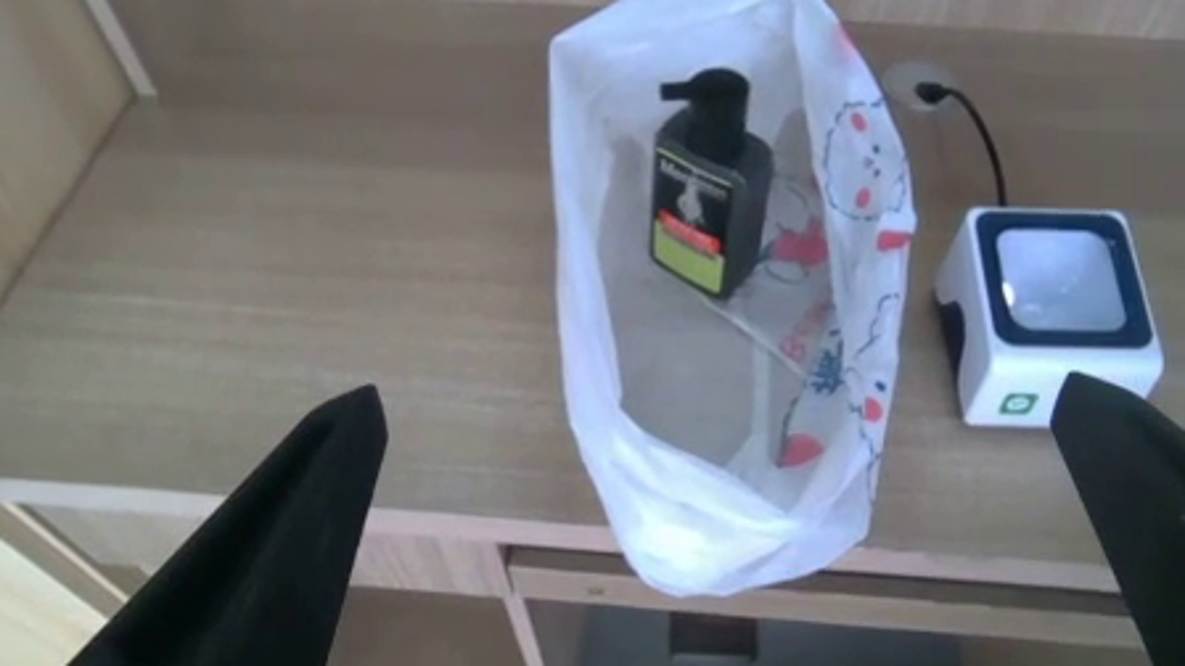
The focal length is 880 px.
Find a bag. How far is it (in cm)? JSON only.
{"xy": [715, 350], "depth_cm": 49.9}
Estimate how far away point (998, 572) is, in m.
0.45
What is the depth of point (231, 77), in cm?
63.2
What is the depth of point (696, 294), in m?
0.52
